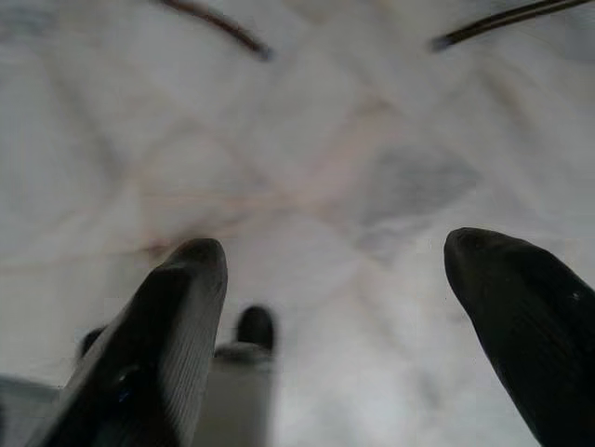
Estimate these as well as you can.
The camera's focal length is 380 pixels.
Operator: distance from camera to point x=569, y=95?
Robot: The range from the camera to point x=569, y=95 is 0.795m.
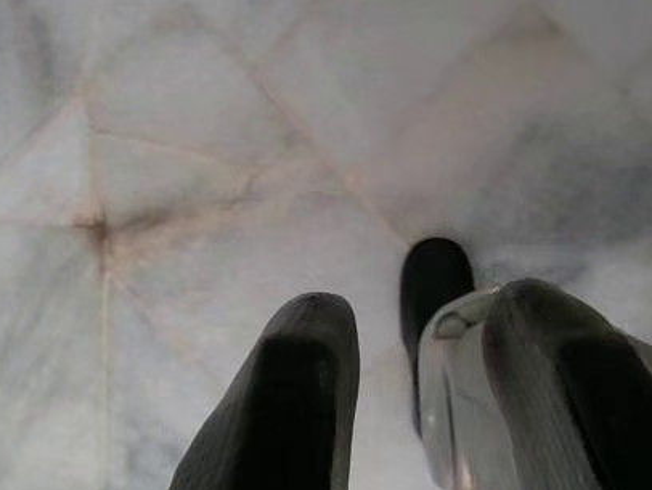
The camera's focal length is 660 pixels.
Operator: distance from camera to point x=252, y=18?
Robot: The range from the camera to point x=252, y=18 is 0.685m.
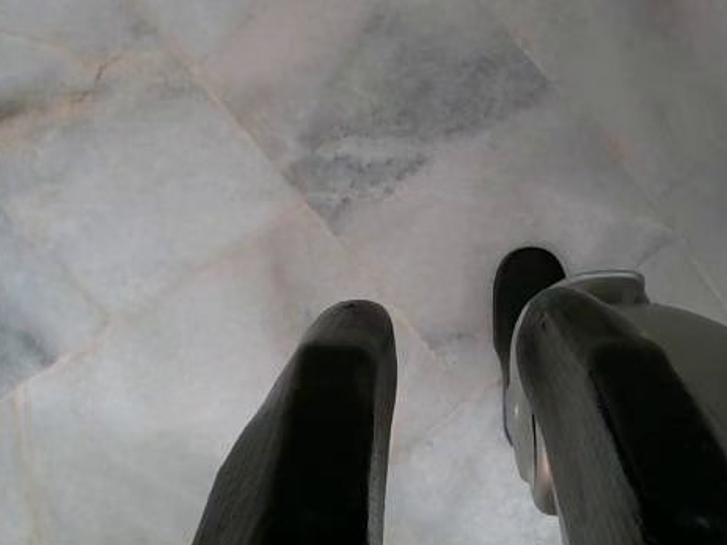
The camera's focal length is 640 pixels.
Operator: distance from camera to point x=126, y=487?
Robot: The range from the camera to point x=126, y=487 is 0.706m.
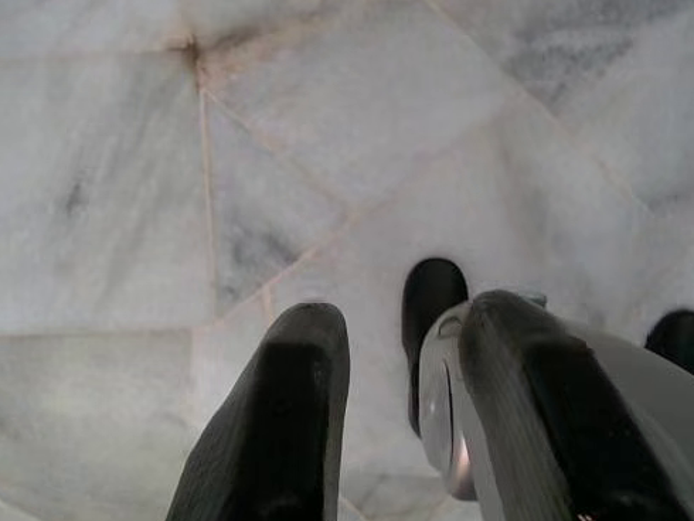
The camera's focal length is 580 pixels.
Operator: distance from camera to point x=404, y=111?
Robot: The range from the camera to point x=404, y=111 is 0.663m.
